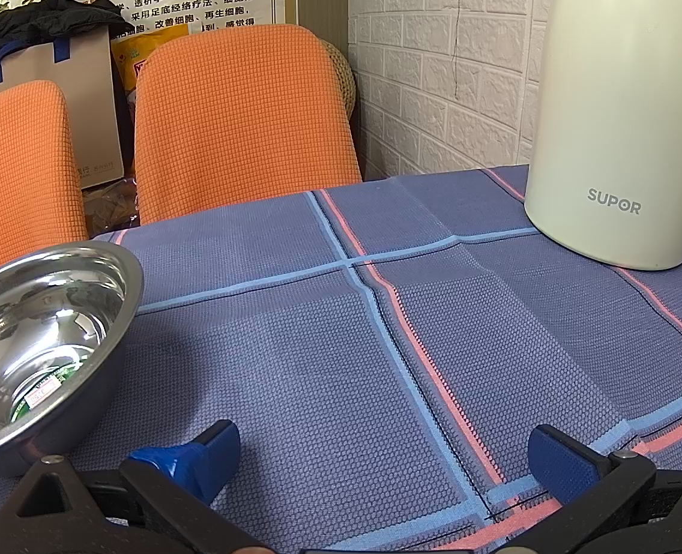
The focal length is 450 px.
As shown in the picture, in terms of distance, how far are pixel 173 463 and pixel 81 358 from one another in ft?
0.434

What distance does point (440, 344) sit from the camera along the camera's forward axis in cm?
18.6

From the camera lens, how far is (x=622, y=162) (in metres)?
0.204

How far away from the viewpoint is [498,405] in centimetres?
15.5

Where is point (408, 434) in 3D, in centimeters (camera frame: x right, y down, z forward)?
(2.3, 5.5, 14.8)

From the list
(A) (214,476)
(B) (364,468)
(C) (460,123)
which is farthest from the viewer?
(C) (460,123)

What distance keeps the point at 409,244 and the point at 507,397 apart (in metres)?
0.123

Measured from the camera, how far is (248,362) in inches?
7.30

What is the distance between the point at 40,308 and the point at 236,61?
24.28 inches

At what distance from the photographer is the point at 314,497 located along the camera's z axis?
12.9 cm

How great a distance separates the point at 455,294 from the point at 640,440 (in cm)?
11.3

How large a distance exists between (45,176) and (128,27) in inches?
18.13

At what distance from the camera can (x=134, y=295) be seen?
0.159 metres

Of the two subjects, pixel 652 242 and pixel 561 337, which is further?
pixel 652 242

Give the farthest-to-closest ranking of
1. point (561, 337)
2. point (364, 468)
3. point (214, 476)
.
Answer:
point (561, 337) → point (364, 468) → point (214, 476)

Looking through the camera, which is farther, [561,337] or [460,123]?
[460,123]

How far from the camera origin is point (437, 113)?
70.6 cm

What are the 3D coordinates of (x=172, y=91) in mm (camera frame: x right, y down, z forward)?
(-283, -309, 661)

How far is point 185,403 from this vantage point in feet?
0.548

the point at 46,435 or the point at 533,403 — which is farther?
the point at 533,403

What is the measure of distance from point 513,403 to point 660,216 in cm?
15.3

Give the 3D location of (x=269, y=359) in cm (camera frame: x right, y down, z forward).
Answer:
(-3.1, 3.4, 18.6)

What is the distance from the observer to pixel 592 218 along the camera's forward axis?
0.228 metres
